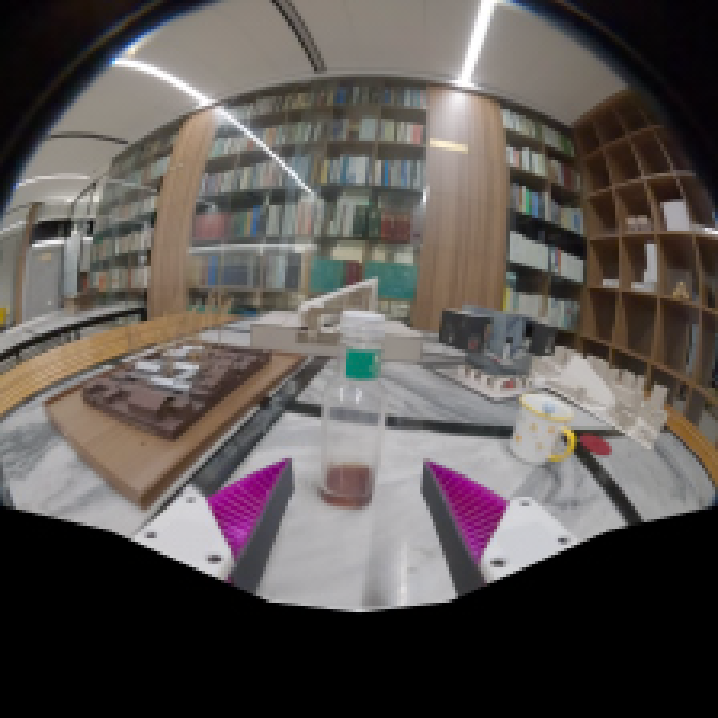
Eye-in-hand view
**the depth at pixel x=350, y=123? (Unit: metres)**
1.880 m

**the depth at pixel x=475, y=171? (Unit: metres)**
1.884 m

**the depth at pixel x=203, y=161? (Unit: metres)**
2.085 m

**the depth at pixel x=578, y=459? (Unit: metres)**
0.357 m

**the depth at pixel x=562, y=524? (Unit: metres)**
0.223 m

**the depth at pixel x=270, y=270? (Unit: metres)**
2.335 m

